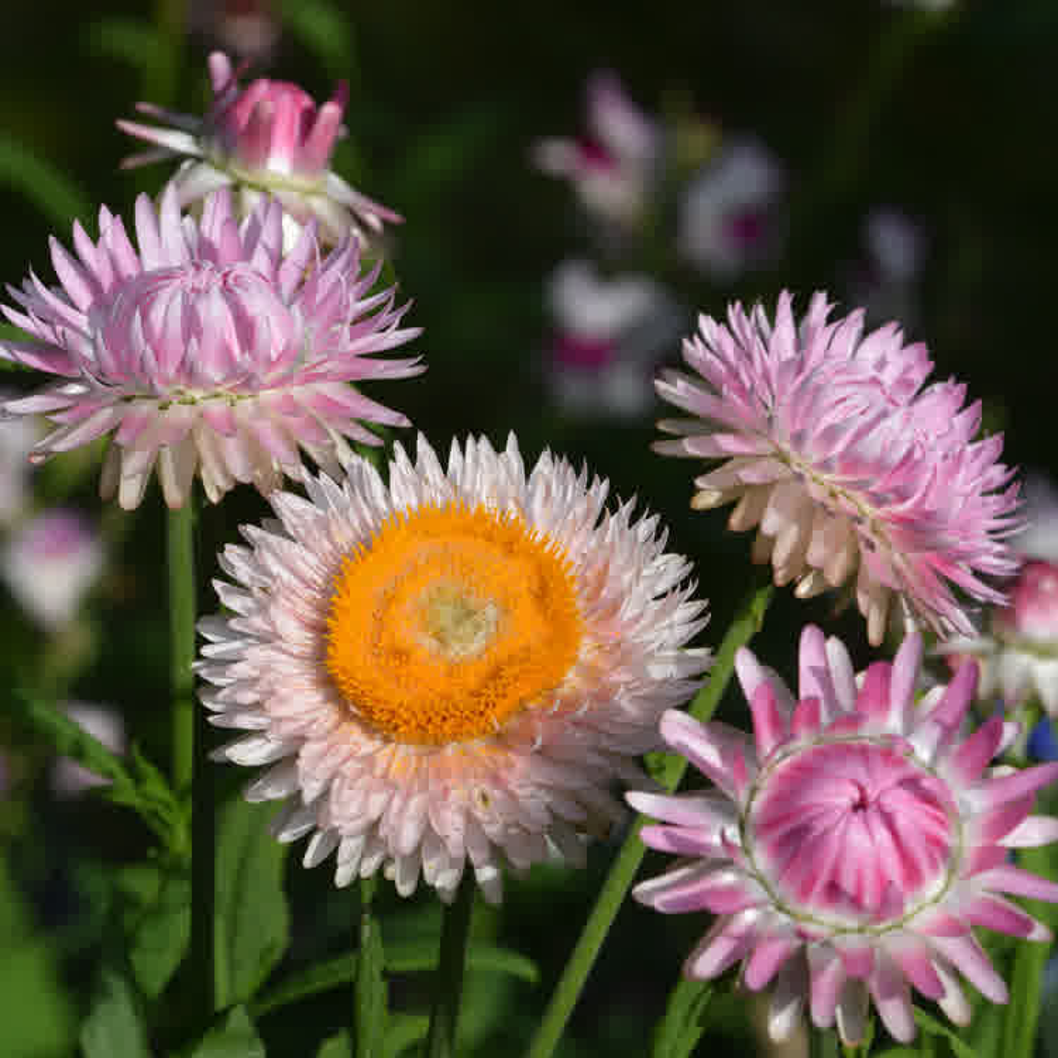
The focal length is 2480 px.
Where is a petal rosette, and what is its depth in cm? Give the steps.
Position in the image: (447, 660)
Opposite edges: (210, 711), (701, 610)
Size in pixels = √((701 - 210)² + (711 - 610)²) = 501 px
Physical size ≈ 5.7 cm
Depth = focal length · physical size / size in pixels = 2480 · 5.7 / 501 = 28.2 cm
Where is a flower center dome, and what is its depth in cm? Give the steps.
Position in the image: (450, 622)
Opposite edges: (335, 679), (569, 569)
Size in pixels = √((569 - 335)² + (679 - 569)²) = 259 px
Physical size ≈ 3.0 cm
Depth = focal length · physical size / size in pixels = 2480 · 3.0 / 259 = 28.7 cm
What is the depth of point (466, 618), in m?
0.286
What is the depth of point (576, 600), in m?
0.285
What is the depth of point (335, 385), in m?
0.292
